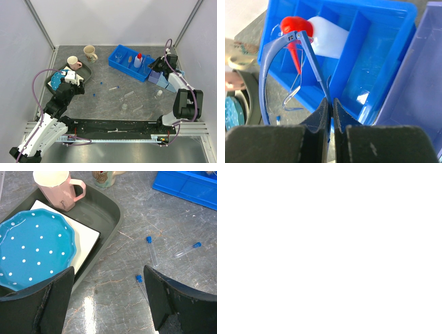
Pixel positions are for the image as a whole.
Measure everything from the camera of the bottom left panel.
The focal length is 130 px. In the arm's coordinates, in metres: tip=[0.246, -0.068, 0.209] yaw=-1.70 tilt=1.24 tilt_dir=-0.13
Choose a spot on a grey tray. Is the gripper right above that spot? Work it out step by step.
Grey tray: at (112, 212)
Going straight down, the gripper lands at: (109, 288)
Offset right in the picture ≈ 0.010 m
Offset up in the picture ≈ 0.206 m
Picture right, in the arm's axes = (cos(yaw), sin(yaw)) = (cos(-1.70), sin(-1.70)) = (-0.129, -0.992)
Picture up, in the arm's axes = (-sin(yaw), cos(yaw)) = (0.992, -0.129)
Move = offset right × picture right + offset up × picture up = 0.010 × (-0.129, -0.992) + 0.206 × (0.992, -0.129) = (0.203, -0.036) m
Goal = tip + move = (0.246, -0.068) + (0.203, -0.036) = (0.449, -0.104) m
Distance to move = √(0.203² + (-0.036)²) = 0.206 m
Lined up (within 0.02 m)? 0.206 ≥ 0.02, so no
